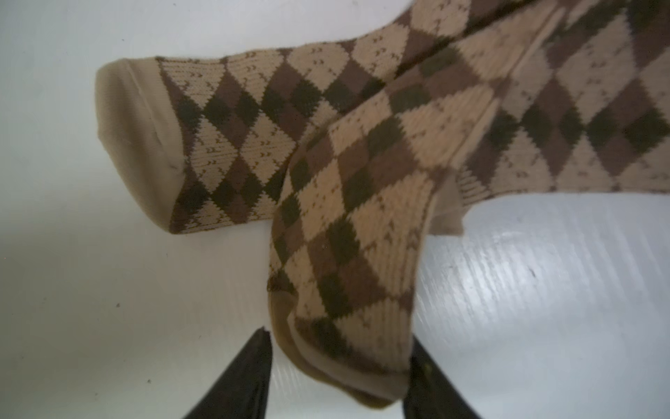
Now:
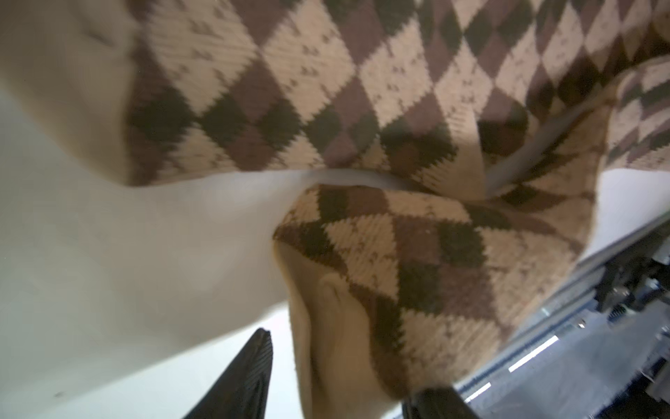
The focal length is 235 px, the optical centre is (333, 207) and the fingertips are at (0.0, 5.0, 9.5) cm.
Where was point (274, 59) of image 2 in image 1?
[246, 153]
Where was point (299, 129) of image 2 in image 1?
[261, 190]
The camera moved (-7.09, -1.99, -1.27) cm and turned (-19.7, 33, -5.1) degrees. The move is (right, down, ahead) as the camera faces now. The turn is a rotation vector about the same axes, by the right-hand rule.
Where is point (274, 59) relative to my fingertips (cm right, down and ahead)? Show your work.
Match in image 1: (246, 153)
Lens distortion: small
Without the rotation = (246, 153) rotated by (19.7, -33, 5.1) degrees = (-27, -47)
Shift in x = -27 − 274 = -301 px
Pixels from centre = -27 − 333 = -360 px
Depth = (focal length × move right − pixels from centre × move ahead) / shift = (235 × (-7.09) − (-360) × (-1.27)) / (-301) = (-1666.15 − 457.2) / (-301) = -2123.35 / (-301) = 7.1 cm
Right of the camera ≈ -1.8 cm
Down from the camera ≈ -4.2 cm
From the fingertips = (right, down, depth) − fingertips = (-1.8, -4.2, 7.1) − (0.0, 5.0, 9.5) = (-1.8, -9.2, -2.4) cm
Between the fingers? no
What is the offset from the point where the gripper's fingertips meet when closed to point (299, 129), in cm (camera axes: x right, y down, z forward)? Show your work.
Match in image 1: (261, 190)
Lens distortion: small
Without the rotation = (261, 190) rotated by (19.7, -33, 5.1) degrees = (32, 46)
Shift in x = 32 − 299 = -267 px
Pixels from centre = 32 − 333 = -301 px
Depth = (focal length × move right − pixels from centre × move ahead) / shift = (235 × (-7.09) − (-301) × (-1.27)) / (-267) = (-1666.15 − 382.27) / (-267) = -2048.42 / (-267) = 7.7 cm
Right of the camera = (x − centre x) × depth / focal length = (299 − 333) × 7.7 / 235 = -1.1 cm
Down from the camera = (y − centre y) × depth / focal length = (129 − 207) × 7.7 / 235 = -2.6 cm
From the fingertips = (right, down, depth) − fingertips = (-1.1, -2.6, 7.7) − (0.0, 5.0, 9.5) = (-1.1, -7.6, -1.8) cm
Between the fingers? no
